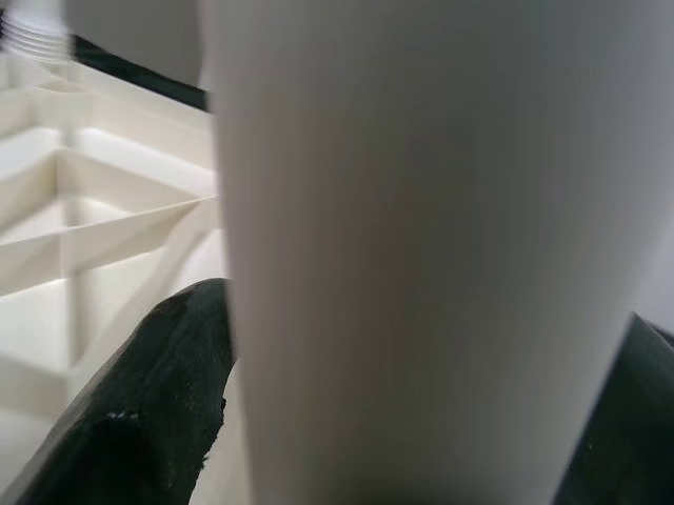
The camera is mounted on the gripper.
Which of pixel column 580, row 172 or pixel column 60, row 136 is the shorter distance from the camera? Answer: Pixel column 580, row 172
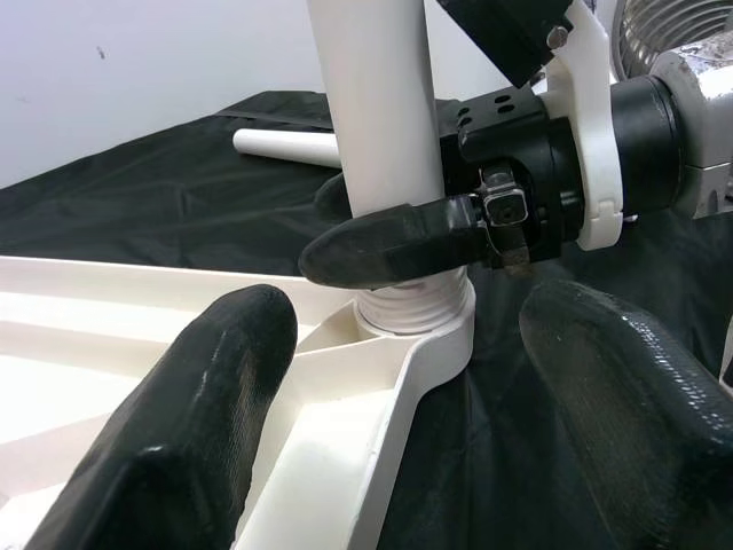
Which of pixel column 269, row 395 or pixel column 300, row 429 is the shorter distance from the camera? Answer: Pixel column 269, row 395
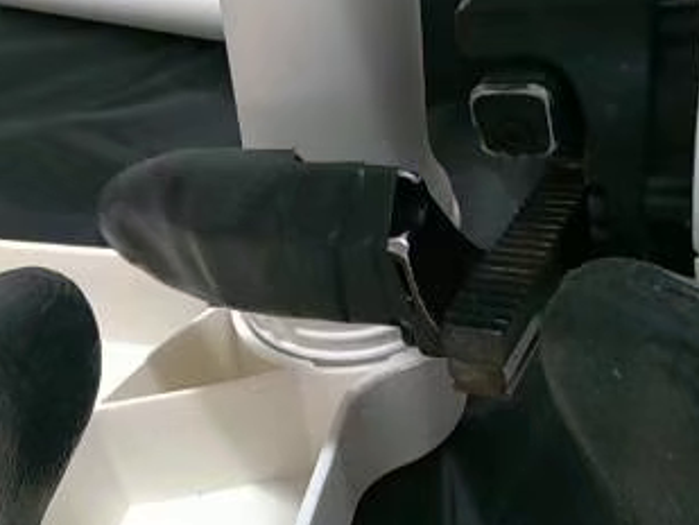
Which of pixel column 602, row 469 or pixel column 206, row 422 is the shorter distance from the camera? Answer: Pixel column 602, row 469
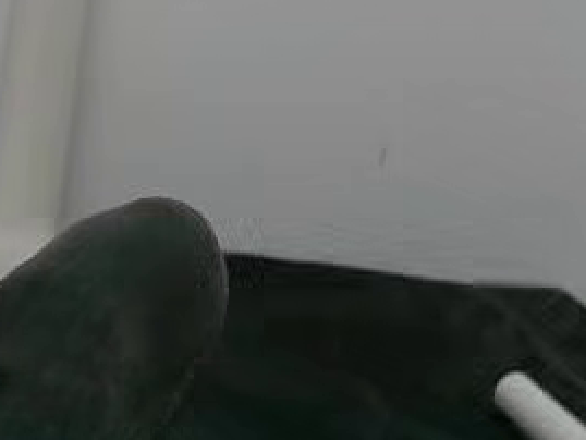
Which of pixel column 458, row 425 or pixel column 515, row 353 is the shorter distance from the camera? Answer: Pixel column 458, row 425
